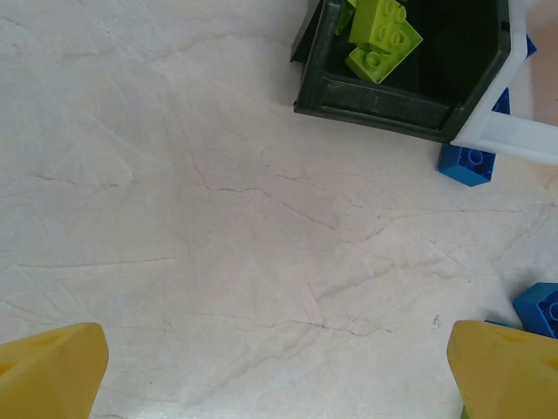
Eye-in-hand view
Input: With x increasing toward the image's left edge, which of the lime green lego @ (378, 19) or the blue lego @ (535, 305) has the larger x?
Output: the lime green lego
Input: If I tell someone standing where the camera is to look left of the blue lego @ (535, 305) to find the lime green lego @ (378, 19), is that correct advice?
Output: yes
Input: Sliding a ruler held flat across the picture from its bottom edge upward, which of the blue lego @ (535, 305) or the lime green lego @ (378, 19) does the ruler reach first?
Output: the blue lego
